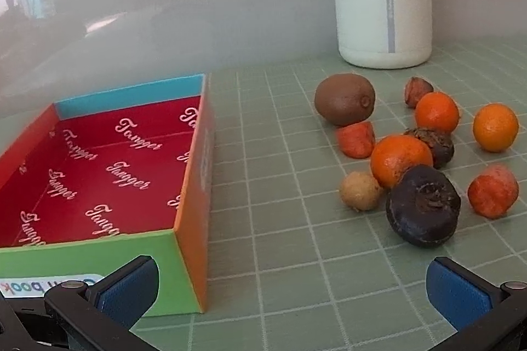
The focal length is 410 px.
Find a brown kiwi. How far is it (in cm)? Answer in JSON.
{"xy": [344, 98], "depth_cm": 34.7}
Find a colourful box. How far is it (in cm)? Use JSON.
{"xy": [103, 182], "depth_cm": 32.0}
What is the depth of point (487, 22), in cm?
59.8
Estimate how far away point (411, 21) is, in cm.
46.4
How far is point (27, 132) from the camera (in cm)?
30.1
